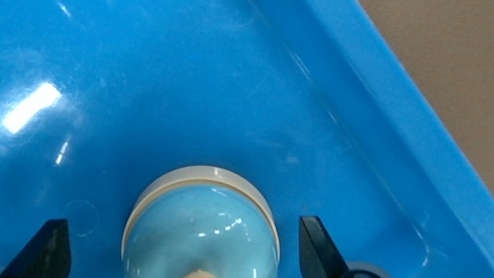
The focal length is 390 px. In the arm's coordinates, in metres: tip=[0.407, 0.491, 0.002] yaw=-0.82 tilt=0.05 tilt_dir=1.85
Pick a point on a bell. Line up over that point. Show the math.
Bell: at (199, 242)
Going straight down, the gripper lands at: (183, 224)
Error right in the image ≈ 0.009 m
Error up in the image ≈ 0.010 m (as if seen from straight overhead; perspective puts the point's pixel below the landing spot)
Image right, in the arm's axes = (cos(yaw), sin(yaw)) = (cos(-0.82), sin(-0.82)) = (0.682, -0.731)
Image up, in the arm's axes = (-sin(yaw), cos(yaw)) = (0.731, 0.682)
Move = error right × image right + error up × image up = 0.009 × (0.682, -0.731) + 0.010 × (0.731, 0.682) = (0.013, 0.000) m
Target = tip + move = (0.407, 0.491) + (0.013, 0.000) = (0.420, 0.491) m
Distance to move = √(0.013² + 0.000²) = 0.013 m
Already lined up (within 0.02 m)? 0.013 < 0.02, so yes
